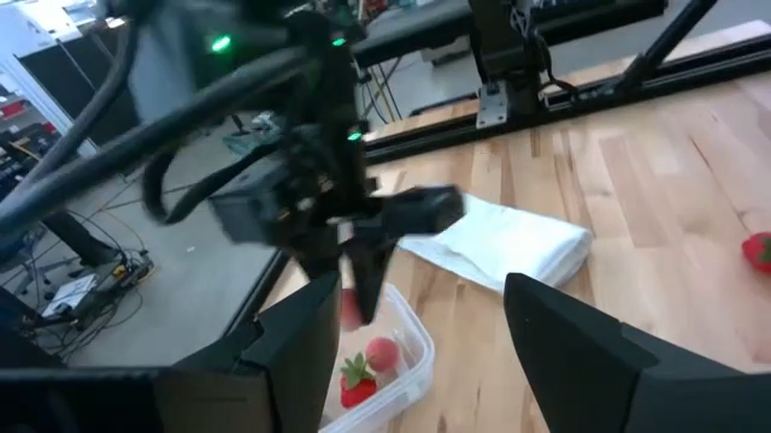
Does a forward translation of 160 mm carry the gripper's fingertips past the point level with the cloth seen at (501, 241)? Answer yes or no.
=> no
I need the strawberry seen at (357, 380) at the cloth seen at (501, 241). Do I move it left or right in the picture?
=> right
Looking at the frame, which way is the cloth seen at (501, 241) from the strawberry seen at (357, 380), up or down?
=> up
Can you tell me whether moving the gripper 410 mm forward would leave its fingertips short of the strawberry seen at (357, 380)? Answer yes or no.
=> no
